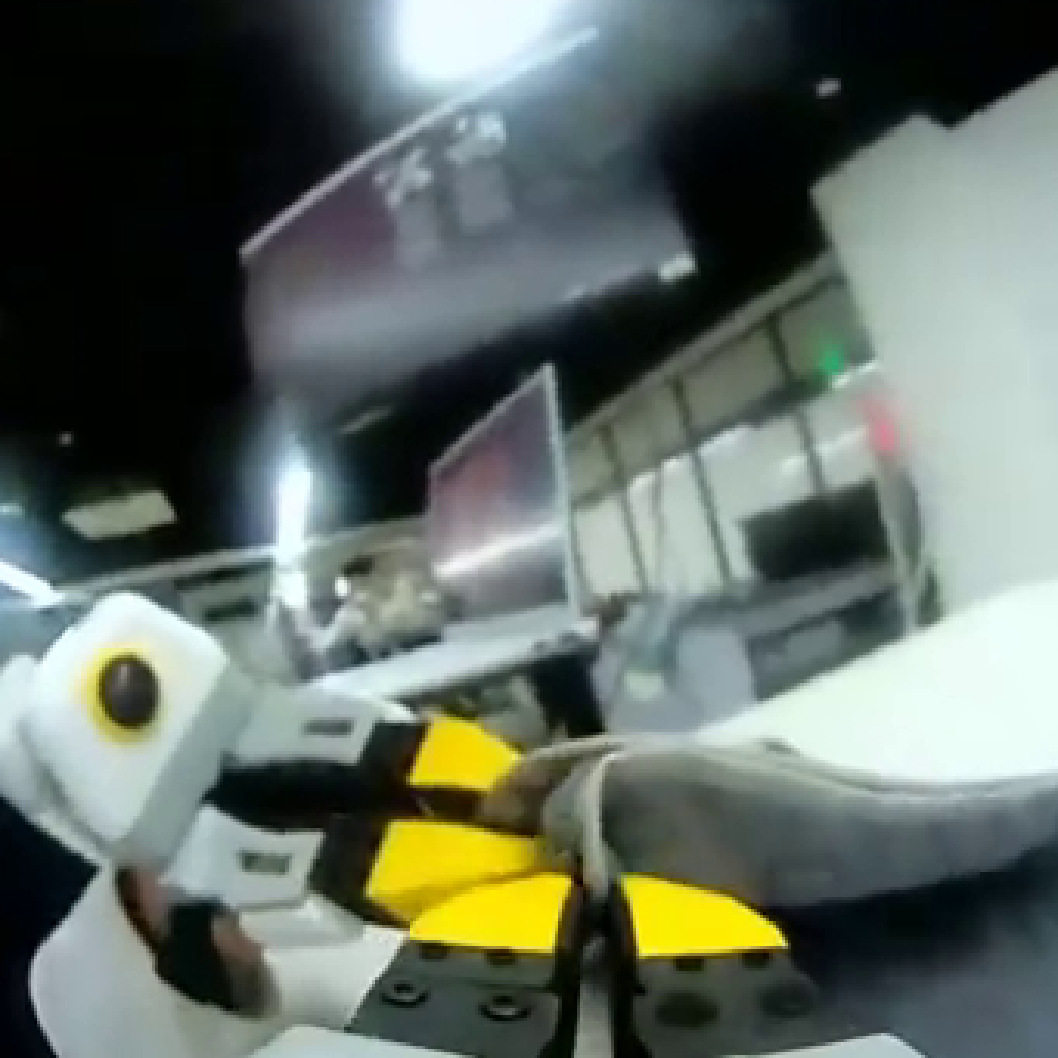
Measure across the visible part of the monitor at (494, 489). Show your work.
Actual size ≈ 21.9 cm
Opposite edges: (487, 417), (508, 614)
Size in pixels = √((508 - 487)² + (614 - 417)²) = 198 px
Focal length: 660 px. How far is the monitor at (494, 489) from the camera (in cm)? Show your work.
Distance from the camera = focal length × actual size / size in pixels = 660 × 21.9 / 198 = 73.0 cm
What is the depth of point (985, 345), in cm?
221.3
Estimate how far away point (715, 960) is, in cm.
8.1
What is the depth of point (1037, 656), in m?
0.52
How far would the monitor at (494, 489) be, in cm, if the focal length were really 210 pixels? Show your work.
Distance from the camera = focal length × actual size / size in pixels = 210 × 21.9 / 198 = 23.2 cm
